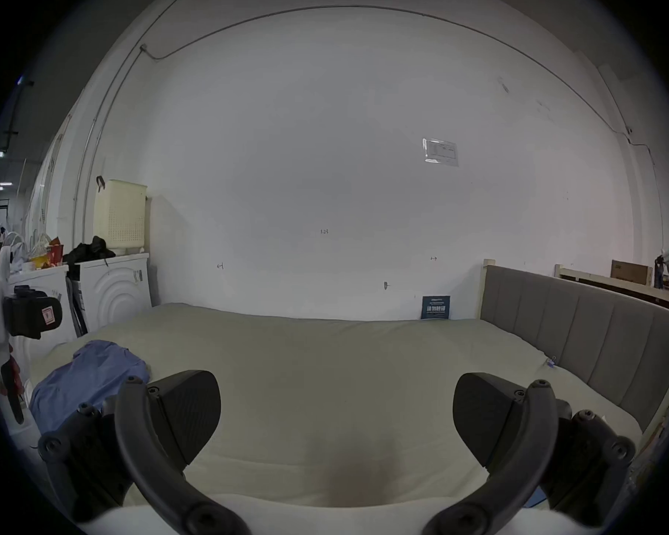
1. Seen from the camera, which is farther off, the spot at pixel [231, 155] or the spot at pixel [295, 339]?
The spot at pixel [231, 155].
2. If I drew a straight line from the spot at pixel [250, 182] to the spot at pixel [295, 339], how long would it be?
Around 88.1 centimeters.
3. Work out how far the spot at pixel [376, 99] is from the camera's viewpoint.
Around 103.3 centimeters.
